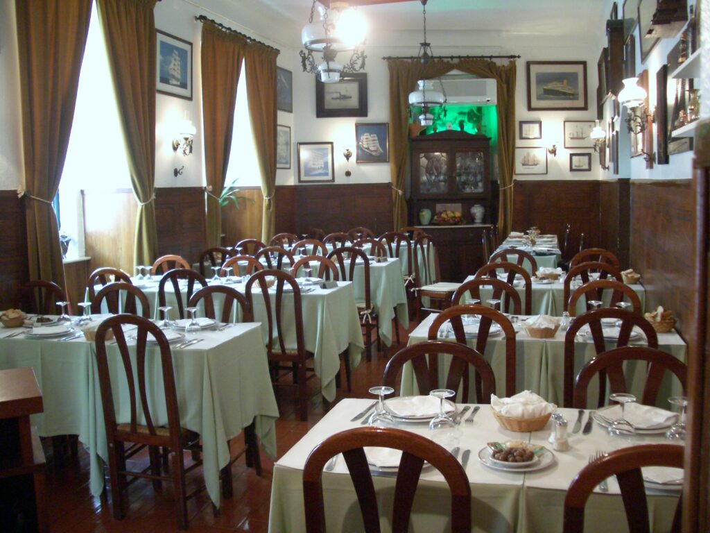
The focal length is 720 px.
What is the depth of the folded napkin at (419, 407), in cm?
214.5
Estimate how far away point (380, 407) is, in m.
2.155
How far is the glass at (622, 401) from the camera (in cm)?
208.8
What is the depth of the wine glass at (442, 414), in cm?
217.2
